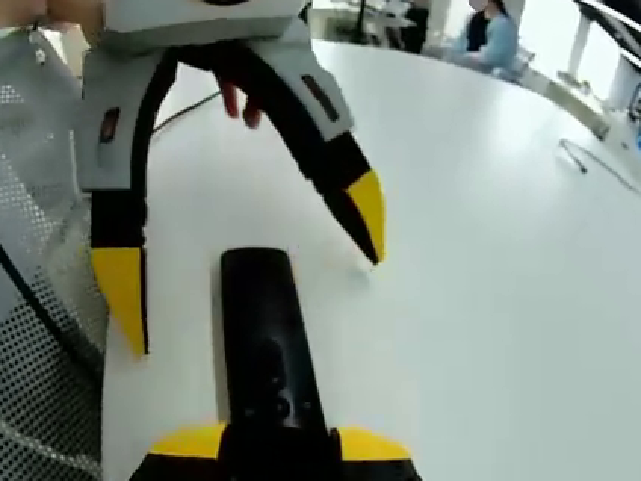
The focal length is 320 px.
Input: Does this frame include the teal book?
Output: no
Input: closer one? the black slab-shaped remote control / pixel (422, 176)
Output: the black slab-shaped remote control
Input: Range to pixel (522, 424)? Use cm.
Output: 12.8 cm
